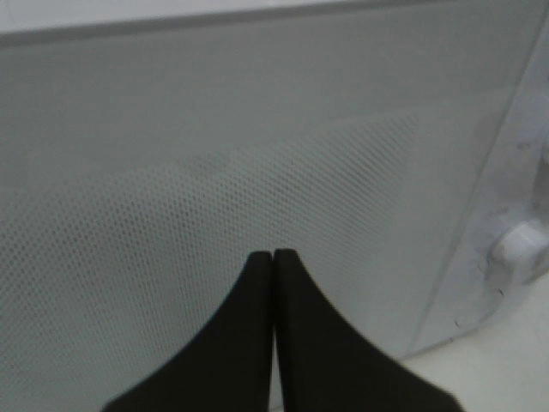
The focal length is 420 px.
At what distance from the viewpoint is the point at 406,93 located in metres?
0.17

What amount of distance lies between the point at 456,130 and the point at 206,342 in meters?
0.16

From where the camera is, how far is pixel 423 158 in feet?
0.63

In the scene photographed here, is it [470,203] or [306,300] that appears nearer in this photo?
[306,300]

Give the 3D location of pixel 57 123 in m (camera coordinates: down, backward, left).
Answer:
(-0.019, -0.126, 0.063)

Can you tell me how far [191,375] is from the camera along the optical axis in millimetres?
65

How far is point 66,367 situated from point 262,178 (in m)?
0.11

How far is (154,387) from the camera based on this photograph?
0.06m

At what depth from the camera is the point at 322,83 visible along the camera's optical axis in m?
0.15

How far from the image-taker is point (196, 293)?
18.2 centimetres

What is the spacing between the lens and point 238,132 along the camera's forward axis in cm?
14.8

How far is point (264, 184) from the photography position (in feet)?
0.54

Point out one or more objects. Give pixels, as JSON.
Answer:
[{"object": "mesh window", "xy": [172, 172]}]

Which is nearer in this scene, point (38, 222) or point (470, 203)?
point (38, 222)

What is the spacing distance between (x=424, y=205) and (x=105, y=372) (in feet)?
0.55

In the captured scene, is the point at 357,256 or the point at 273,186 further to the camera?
the point at 357,256

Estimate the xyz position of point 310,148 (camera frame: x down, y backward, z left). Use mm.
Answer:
(-15, -164, -15)

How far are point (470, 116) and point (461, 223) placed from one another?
0.222 feet
